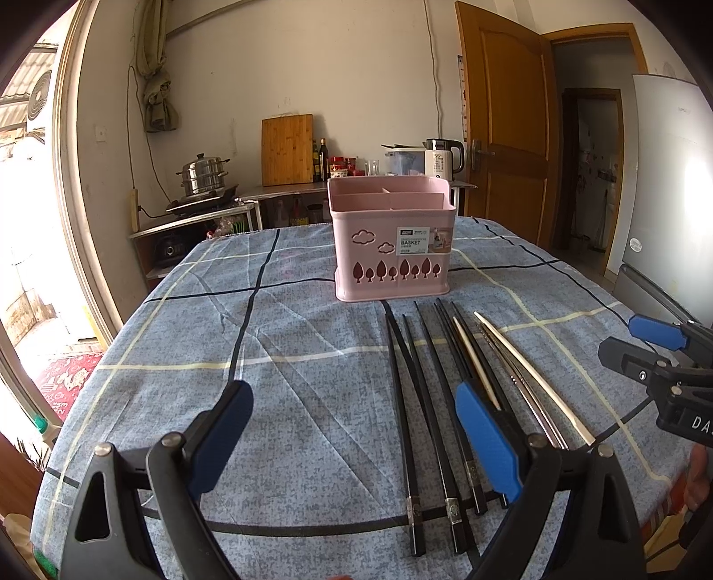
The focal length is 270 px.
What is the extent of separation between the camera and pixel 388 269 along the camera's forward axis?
1.057 ft

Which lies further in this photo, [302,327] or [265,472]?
[302,327]

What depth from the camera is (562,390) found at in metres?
0.183

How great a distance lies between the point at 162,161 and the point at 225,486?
191.7 centimetres

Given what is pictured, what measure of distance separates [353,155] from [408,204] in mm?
1428

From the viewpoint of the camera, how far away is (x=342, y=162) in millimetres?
1473

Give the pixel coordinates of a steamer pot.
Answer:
(202, 176)

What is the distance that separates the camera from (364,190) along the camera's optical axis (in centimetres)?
35.4

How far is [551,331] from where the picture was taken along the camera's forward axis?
0.251 m

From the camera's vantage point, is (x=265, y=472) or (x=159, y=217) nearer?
(x=265, y=472)

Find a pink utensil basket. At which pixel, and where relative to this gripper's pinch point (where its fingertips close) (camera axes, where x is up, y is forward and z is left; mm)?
(392, 248), offset (102, 177, -46)

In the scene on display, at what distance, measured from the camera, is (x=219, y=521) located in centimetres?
11.4

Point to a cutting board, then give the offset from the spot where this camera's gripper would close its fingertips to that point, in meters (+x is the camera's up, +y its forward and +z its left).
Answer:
(287, 150), offset (0.950, 1.256, 0.380)

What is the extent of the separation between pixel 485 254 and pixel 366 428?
38.9 cm

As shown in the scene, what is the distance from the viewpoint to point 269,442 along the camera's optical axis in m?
0.171

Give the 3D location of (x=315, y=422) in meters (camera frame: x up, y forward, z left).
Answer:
(-0.085, 0.187, 0.027)

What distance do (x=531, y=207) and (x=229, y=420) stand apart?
197.0cm

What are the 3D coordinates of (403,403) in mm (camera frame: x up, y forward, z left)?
(-73, 197, -39)

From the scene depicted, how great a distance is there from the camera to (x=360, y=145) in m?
1.479

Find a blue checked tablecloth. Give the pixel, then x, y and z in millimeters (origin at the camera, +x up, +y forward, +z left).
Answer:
[289,339], at (-33, 271, 63)
